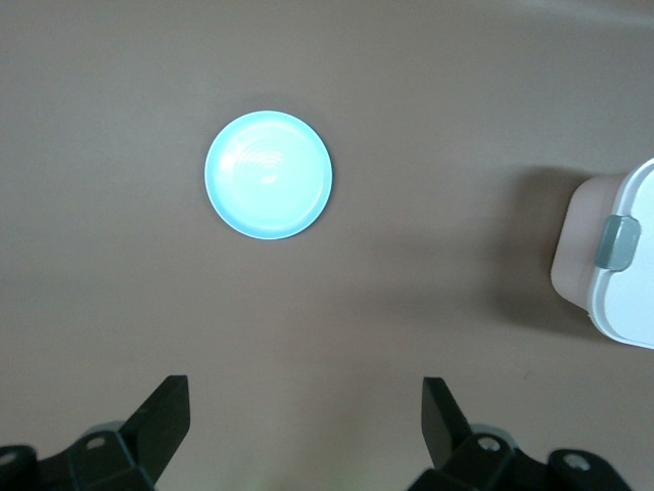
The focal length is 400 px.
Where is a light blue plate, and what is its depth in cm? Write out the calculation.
Location: (269, 164)
Edge pixels: (268, 110), (268, 238)
Span in pixels = 238 - 110 = 128 px
Real span ≈ 18.6 cm
Distance from the camera = focal length · real span / span in pixels = 400 · 18.6 / 128 = 58.1 cm
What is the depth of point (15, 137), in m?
0.58
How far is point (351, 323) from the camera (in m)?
0.64
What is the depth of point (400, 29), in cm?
57.1
